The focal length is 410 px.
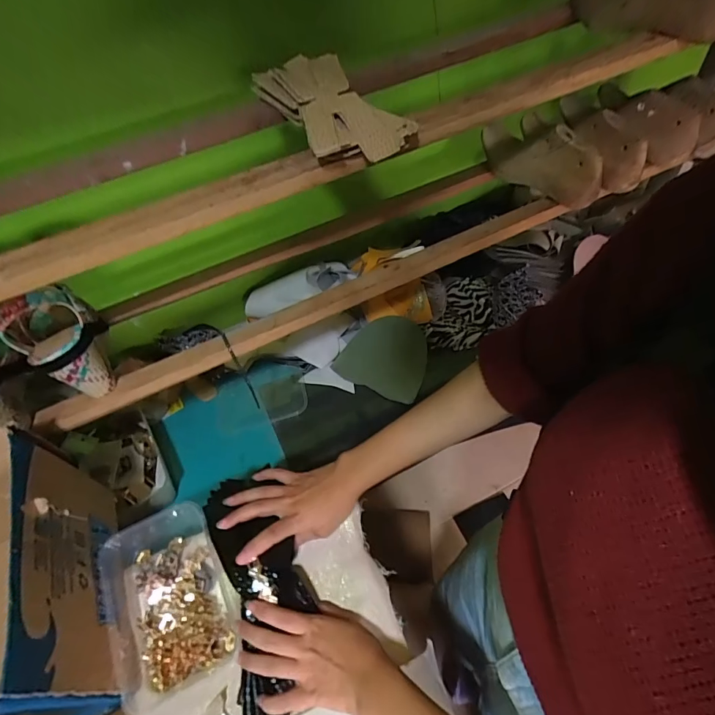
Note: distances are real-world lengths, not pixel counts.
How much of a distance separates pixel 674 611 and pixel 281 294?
2.497 ft

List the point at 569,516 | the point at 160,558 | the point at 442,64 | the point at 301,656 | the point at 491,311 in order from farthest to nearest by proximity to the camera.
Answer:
1. the point at 491,311
2. the point at 442,64
3. the point at 160,558
4. the point at 301,656
5. the point at 569,516

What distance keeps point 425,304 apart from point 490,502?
70.0cm

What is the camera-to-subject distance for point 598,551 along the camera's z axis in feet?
0.642

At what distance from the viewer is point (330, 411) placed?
1116 millimetres

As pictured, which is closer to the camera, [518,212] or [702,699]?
[702,699]

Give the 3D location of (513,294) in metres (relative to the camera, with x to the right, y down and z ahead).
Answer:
(0.305, -0.124, 0.803)

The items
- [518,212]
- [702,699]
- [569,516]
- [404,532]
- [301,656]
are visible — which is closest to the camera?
[702,699]

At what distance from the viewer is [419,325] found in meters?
0.793

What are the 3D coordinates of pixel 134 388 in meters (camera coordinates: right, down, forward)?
(-0.283, 0.040, 0.520)

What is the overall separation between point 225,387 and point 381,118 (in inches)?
22.42

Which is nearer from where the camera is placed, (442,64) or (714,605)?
(714,605)

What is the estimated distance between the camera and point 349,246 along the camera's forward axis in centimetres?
85.9

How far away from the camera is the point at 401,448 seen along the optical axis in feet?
1.457

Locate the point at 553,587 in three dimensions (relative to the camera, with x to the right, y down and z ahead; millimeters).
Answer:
(105, 123, 219)

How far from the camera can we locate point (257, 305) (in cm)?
82.8

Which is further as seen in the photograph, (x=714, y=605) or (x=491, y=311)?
(x=491, y=311)

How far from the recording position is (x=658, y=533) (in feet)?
0.586

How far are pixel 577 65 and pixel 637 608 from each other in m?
0.573

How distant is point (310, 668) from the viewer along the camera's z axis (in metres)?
0.387

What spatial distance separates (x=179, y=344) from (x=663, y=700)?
84.1cm

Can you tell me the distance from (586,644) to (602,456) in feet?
0.285

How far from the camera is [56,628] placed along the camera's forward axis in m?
0.344
